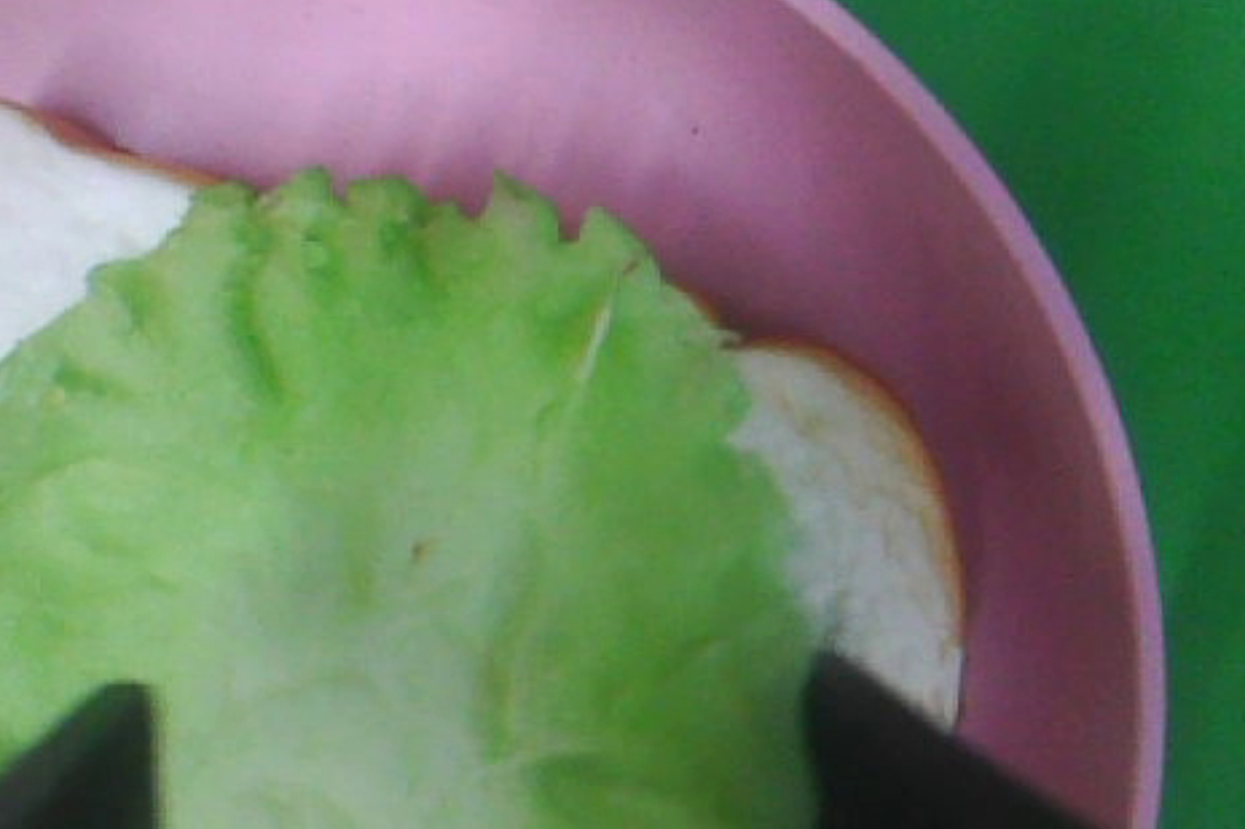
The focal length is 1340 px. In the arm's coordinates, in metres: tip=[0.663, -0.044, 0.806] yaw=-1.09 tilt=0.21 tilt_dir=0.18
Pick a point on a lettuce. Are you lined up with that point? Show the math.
Lettuce: pixel (371, 519)
Spot straight below the gripper: (427, 644)
Gap right in the image ≈ -0.006 m
Gap up in the image ≈ 0.014 m
Image right, in the arm's axes = (cos(yaw), sin(yaw)) = (cos(-1.09), sin(-1.09)) = (0.462, -0.887)
Image up, in the arm's axes = (-sin(yaw), cos(yaw)) = (0.887, 0.462)
Move = gap right × image right + gap up × image up = -0.006 × (0.462, -0.887) + 0.014 × (0.887, 0.462) = (0.010, 0.012) m
Goal = tip + move = (0.663, -0.044) + (0.010, 0.012) = (0.673, -0.032) m
Distance to move = √(0.010² + 0.012²) = 0.016 m
Lined up (within 0.02 m)? 0.016 < 0.02, so yes
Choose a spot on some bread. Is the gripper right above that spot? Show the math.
Bread: pixel (20, 226)
Spot straight below the gripper: (427, 644)
Gap right in the image ≈ -0.046 m
Gap up in the image ≈ 0.046 m
Image right, in the arm's axes = (cos(yaw), sin(yaw)) = (cos(-1.09), sin(-1.09)) = (0.462, -0.887)
Image up, in the arm's axes = (-sin(yaw), cos(yaw)) = (0.887, 0.462)
Move = gap right × image right + gap up × image up = -0.046 × (0.462, -0.887) + 0.046 × (0.887, 0.462) = (0.020, 0.062) m
Goal = tip + move = (0.663, -0.044) + (0.020, 0.062) = (0.683, 0.018) m
Distance to move = √(0.020² + 0.062²) = 0.065 m
Lined up (within 0.02 m)? 0.065 ≥ 0.02, so no
